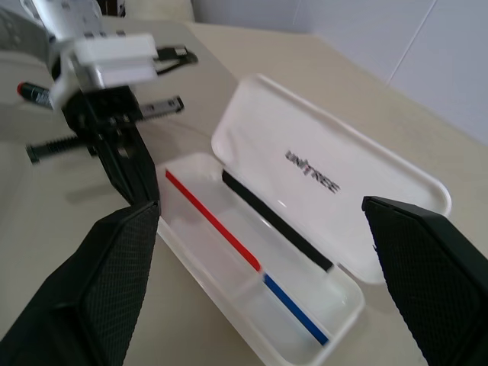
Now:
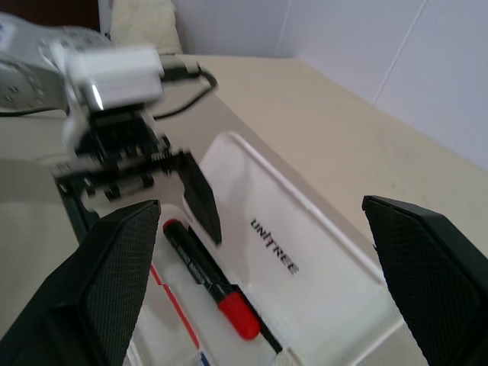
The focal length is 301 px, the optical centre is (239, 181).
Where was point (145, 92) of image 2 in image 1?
moved
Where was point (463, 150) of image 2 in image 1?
[480, 138]
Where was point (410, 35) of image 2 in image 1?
[435, 11]
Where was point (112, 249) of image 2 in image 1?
on the gripper
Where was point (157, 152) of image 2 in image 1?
moved
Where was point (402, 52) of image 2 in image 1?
[424, 30]
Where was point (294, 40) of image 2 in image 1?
[311, 15]
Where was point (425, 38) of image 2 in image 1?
[450, 14]
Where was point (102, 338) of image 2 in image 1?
on the gripper
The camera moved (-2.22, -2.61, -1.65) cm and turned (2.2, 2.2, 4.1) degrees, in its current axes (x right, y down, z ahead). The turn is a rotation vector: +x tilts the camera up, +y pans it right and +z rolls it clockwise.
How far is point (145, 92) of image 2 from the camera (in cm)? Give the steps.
In image 1: it moved, so can't triangulate
Estimated depth ≈ 16.7 cm
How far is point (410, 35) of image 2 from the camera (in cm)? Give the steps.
In image 1: (435, 11)
Lens distortion: small
With the camera's turn undone = (435, 11) rotated by (-2.2, -2.2, -4.1) degrees = (404, 17)
Parallax in y = 17 - 35 = -18 px
Pixels from centre = 17 - 181 = -164 px
Depth = (focal length * move down - pixels from centre * move ahead) / parallax = (301 * (-2.61) - (-164) * (-1.65)) / (-18) = (-785.61 - 270.6) / (-18) = -1056.21 / (-18) = 58.7 cm
